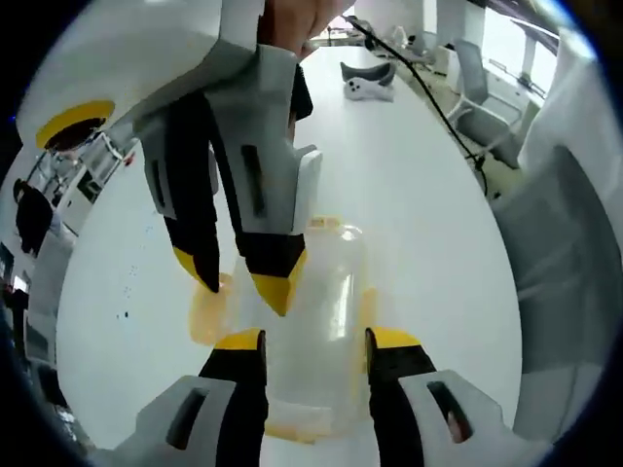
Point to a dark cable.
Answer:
(427, 88)

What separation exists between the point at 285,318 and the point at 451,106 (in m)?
2.89

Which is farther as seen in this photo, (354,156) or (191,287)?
(354,156)

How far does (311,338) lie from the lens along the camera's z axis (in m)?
0.19

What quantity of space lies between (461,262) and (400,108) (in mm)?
407

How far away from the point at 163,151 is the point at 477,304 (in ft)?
1.01

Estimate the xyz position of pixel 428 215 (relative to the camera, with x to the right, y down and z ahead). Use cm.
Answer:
(15.2, -2.5, 25.0)

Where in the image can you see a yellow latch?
[206, 309]

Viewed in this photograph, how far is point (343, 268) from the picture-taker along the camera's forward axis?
0.747 ft

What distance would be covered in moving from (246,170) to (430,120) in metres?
0.50

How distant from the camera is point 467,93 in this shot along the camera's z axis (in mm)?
625

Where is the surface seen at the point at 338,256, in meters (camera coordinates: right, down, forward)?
(0.025, 0.025, 0.235)

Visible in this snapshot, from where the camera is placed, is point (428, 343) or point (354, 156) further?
point (354, 156)

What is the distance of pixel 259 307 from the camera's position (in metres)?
0.21

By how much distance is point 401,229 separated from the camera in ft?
0.80

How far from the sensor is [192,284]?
0.23 meters

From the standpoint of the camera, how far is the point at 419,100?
0.45 meters

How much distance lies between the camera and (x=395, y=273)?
216 millimetres

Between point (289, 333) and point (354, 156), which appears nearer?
point (289, 333)
